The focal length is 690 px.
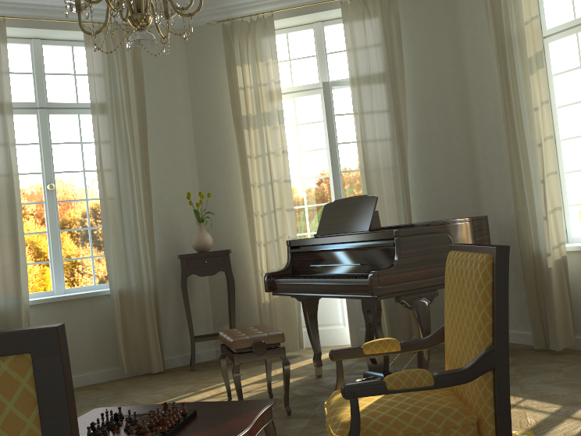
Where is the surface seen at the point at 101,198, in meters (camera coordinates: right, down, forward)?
(-1.79, -0.18, 6.61)

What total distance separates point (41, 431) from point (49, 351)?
145mm

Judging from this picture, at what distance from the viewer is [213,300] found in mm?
7265

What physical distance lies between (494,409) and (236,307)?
5084 mm

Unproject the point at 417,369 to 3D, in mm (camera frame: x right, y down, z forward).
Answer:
(411, 491, 2240)

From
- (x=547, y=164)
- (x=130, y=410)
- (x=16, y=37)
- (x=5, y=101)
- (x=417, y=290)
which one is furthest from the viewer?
(x=16, y=37)

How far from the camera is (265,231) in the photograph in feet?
22.7

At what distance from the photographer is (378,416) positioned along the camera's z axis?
235cm

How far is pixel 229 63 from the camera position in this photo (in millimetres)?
7016

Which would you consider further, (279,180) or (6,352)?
(279,180)

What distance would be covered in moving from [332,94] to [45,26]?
2.84m

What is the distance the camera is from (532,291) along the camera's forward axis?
5799 mm

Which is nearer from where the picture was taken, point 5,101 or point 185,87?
point 5,101

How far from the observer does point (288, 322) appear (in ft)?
22.8

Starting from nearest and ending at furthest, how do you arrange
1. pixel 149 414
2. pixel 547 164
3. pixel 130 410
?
pixel 149 414 → pixel 130 410 → pixel 547 164

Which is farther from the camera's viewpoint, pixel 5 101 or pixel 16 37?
pixel 16 37

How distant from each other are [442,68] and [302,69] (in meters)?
1.51

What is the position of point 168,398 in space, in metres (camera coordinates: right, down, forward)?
(-0.98, 1.45, 5.63)

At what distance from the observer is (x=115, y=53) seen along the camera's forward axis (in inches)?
267

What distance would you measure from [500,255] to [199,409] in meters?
1.49

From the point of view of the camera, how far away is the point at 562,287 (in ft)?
18.2

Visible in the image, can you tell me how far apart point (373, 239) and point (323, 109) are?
9.20 ft

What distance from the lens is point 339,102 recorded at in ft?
22.9
